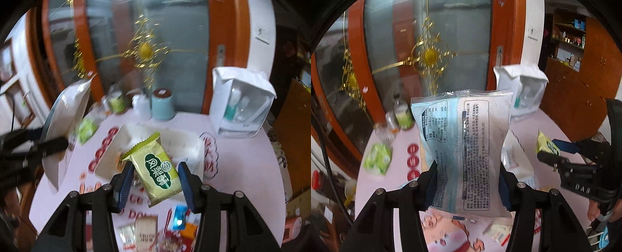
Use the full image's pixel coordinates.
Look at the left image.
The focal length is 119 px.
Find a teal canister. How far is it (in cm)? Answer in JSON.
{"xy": [162, 105], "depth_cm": 53.0}
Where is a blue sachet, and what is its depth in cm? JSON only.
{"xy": [180, 217], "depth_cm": 27.0}
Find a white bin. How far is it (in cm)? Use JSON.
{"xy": [194, 147], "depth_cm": 44.8}
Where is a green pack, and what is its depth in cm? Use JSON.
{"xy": [157, 170], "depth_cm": 11.0}
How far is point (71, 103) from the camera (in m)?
0.104
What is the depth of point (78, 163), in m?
0.444
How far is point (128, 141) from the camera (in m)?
0.506
